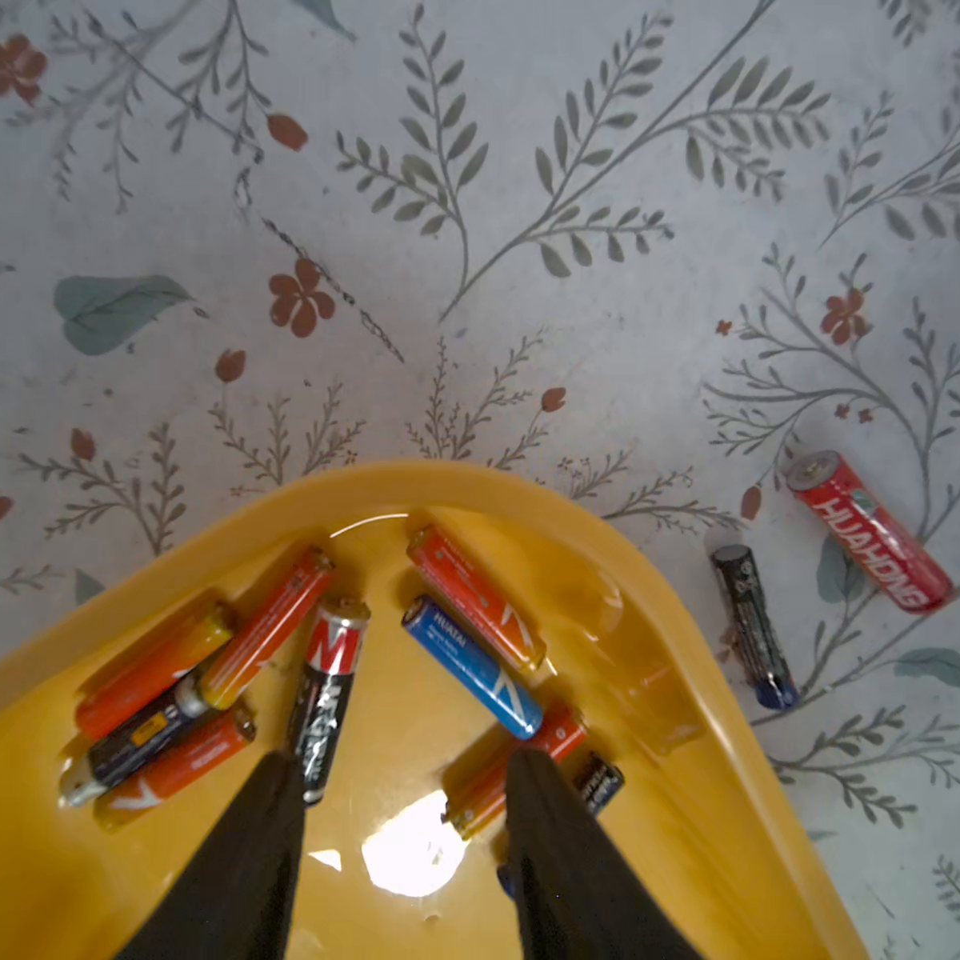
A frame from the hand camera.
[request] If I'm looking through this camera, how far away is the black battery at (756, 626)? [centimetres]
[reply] about 15 cm
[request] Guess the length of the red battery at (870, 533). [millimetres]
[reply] about 54 mm
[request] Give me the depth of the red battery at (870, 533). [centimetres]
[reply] about 14 cm
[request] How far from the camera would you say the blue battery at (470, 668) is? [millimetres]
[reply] about 138 mm
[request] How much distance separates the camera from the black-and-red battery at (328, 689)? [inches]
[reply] about 5 in
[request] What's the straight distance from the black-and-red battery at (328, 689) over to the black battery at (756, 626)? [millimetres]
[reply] about 115 mm
